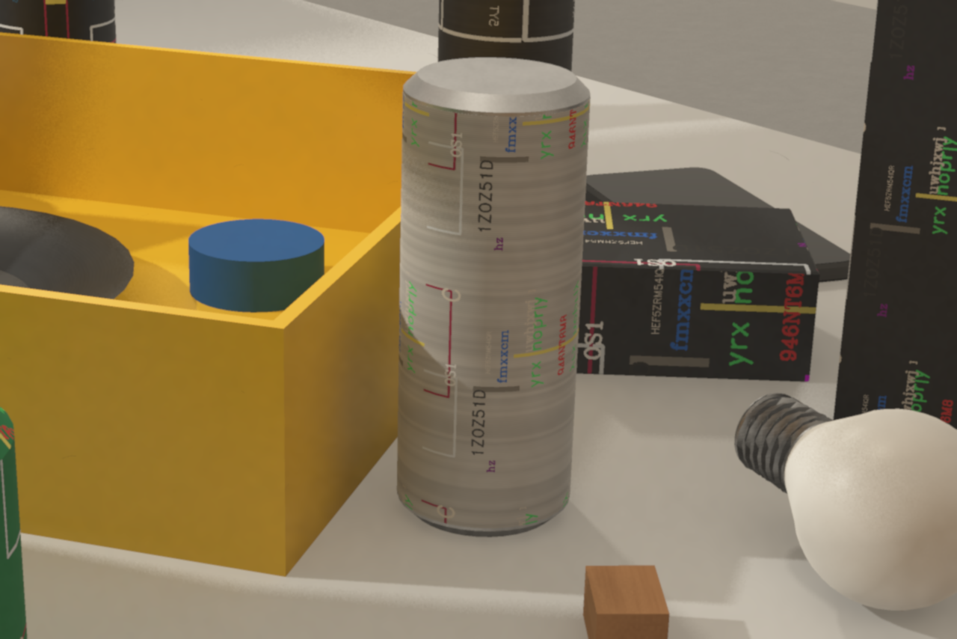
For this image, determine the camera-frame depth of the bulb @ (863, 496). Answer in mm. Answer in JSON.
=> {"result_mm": 493}
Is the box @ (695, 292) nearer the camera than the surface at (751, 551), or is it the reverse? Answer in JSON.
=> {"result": "surface at (751, 551)"}
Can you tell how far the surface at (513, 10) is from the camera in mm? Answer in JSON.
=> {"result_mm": 797}
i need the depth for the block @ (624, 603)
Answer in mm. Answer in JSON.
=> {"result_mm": 488}
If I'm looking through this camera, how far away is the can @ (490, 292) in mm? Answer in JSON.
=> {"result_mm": 522}
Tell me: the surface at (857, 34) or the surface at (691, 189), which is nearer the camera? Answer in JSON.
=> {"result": "surface at (691, 189)"}
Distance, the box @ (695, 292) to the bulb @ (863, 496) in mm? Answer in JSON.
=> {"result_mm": 180}
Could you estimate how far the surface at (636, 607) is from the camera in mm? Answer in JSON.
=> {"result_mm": 486}
